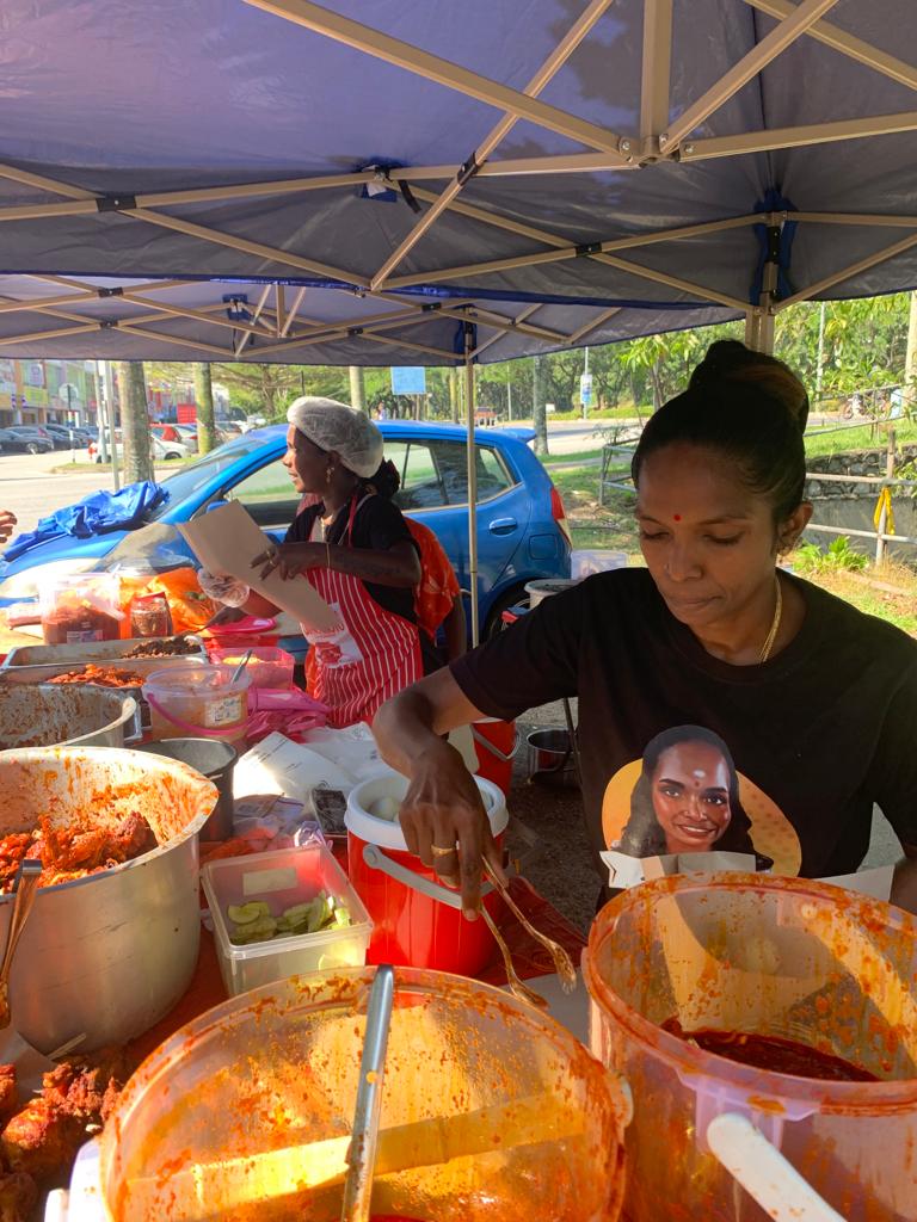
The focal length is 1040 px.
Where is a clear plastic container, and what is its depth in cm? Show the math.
Position in the image: (281, 896)
Opposite edges: (209, 906), (371, 925)
Size in pixels = sqrt((371 - 209)^2 + (925 - 906)^2) = 163 px
True size: about 22.1 cm
Distance = focal length * true size / size in pixels = 1040 * 22.1 / 163 = 141.0 cm
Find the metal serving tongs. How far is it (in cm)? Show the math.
Position in the image: (537, 933)
Opposite edges: (485, 859), (574, 987)
Size in pixels = sqrt((574 - 485)^2 + (987 - 859)^2) = 156 px
True size: about 16.8 cm
Distance = focal length * true size / size in pixels = 1040 * 16.8 / 156 = 112.0 cm
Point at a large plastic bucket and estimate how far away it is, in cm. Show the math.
Position in the image: (413, 884)
Opposite edges: (364, 782), (453, 970)
Size in pixels = sqrt((453 - 364)^2 + (970 - 782)^2) = 208 px
True size: about 26.5 cm
Distance = focal length * true size / size in pixels = 1040 * 26.5 / 208 = 132.5 cm
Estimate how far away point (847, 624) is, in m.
1.45
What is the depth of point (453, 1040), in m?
0.96
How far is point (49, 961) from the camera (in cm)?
113.1
